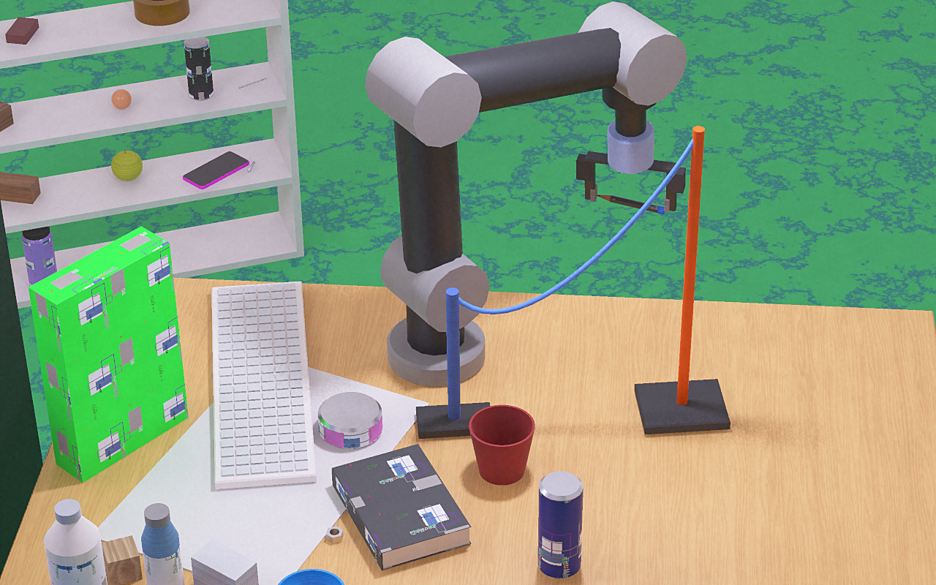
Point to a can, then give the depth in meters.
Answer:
[560,524], 2.596 meters

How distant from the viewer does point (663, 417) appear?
2877 millimetres

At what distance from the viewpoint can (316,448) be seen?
2.856 m

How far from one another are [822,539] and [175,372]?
86.4cm

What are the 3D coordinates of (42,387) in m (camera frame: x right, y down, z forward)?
(-0.883, 0.198, 4.498)

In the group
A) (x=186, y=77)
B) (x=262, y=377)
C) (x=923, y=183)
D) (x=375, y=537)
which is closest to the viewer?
(x=375, y=537)

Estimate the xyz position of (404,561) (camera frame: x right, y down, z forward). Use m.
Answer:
(-0.079, 0.331, 2.674)

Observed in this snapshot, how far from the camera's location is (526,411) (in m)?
2.919

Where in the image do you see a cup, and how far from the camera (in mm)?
(502,442), 2832 mm

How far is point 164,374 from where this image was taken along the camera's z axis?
2842 millimetres

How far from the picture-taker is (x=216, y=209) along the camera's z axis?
5036 millimetres

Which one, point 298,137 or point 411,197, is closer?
point 411,197

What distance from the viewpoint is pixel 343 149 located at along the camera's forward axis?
17.204 ft

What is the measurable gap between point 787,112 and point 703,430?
8.573 ft

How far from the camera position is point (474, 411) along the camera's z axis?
2.892m

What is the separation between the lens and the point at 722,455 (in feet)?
9.320

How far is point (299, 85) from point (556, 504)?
3.065m

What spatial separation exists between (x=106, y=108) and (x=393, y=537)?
7.114ft

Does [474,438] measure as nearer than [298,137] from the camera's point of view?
Yes
